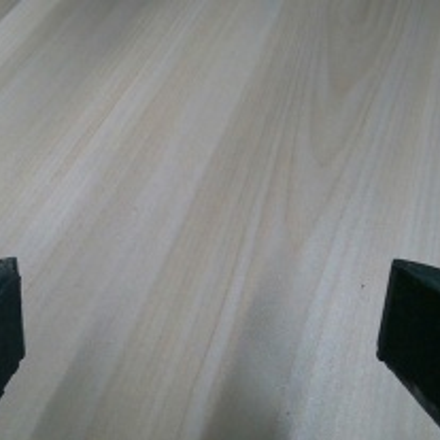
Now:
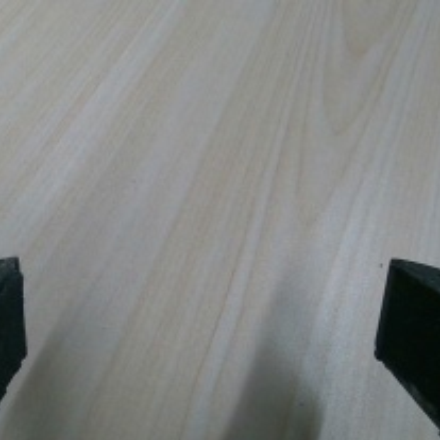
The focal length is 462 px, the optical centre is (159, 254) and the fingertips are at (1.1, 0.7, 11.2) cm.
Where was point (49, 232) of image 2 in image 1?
[58, 255]
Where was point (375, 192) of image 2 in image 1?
[357, 218]
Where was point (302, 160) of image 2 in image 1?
[290, 189]
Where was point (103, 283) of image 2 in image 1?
[107, 302]
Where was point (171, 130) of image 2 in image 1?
[169, 162]
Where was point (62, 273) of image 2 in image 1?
[70, 292]
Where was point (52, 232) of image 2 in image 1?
[60, 255]
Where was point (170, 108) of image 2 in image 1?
[169, 141]
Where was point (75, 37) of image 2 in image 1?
[82, 76]
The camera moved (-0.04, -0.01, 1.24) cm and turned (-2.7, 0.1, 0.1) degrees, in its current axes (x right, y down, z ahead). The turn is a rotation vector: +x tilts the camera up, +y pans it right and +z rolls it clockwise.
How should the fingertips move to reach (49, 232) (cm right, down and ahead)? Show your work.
In image 1: (58, 255)
Lens distortion: small
Corrected for the turn = (58, 255) rotated by (2.7, -0.1, -0.1) degrees = (57, 233)
Parallax in x = 57 − 49 = 8 px, too small to triangulate
Depth ≈ 12.9 cm
Right of the camera = (x − centre x) × depth ÷ focal length = (49 − 159) × 12.9 ÷ 462 = -3.1 cm
Down from the camera = (y − centre y) × depth ÷ focal length = (232 − 254) × 12.9 ÷ 462 = -0.6 cm
From the fingertips = (right, down, depth) − fingertips = (-3.1, -0.6, 12.9) − (1.1, 0.7, 11.2) = (-4.2, -1.3, 1.7) cm
Is that point where the fingertips would close? no
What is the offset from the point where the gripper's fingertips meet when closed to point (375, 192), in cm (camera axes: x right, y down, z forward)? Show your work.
In image 1: (357, 218)
Lens distortion: small
Corrected for the turn = (357, 218) rotated by (2.7, -0.1, -0.1) degrees = (357, 196)
Parallax in x = 357 − 375 = -18 px
Pixels from centre = 357 − 159 = 198 px
Depth = (focal length × move right − pixels from centre × move ahead) ÷ parallax = (462 × (-0.04) − 198 × 1.24) ÷ (-18) = (-18.48 − 245.52) ÷ (-18) = -264 ÷ (-18) = 14.7 cm
Right of the camera = (x − centre x) × depth ÷ focal length = (375 − 159) × 14.7 ÷ 462 = 6.9 cm
Down from the camera = (y − centre y) × depth ÷ focal length = (192 − 254) × 14.7 ÷ 462 = -2.0 cm
From the fingertips = (right, down, depth) − fingertips = (6.9, -2.0, 14.7) − (1.1, 0.7, 11.2) = (5.8, -2.7, 3.5) cm
Is that point where the fingertips would close? no
